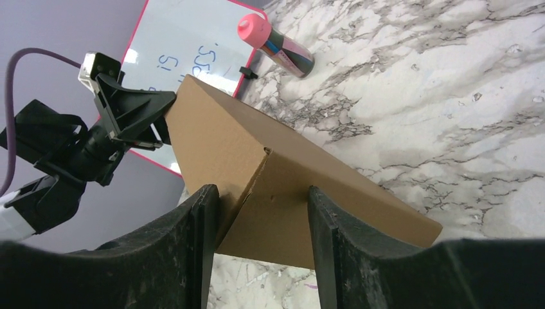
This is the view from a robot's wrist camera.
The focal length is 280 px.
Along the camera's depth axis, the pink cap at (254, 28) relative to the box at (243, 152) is farther.
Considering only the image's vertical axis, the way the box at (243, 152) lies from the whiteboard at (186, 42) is down.
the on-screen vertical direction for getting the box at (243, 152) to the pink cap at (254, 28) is up
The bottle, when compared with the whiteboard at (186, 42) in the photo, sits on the right.
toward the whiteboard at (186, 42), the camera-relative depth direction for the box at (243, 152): farther
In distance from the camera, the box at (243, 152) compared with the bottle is closer.
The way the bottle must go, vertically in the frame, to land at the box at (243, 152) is down.
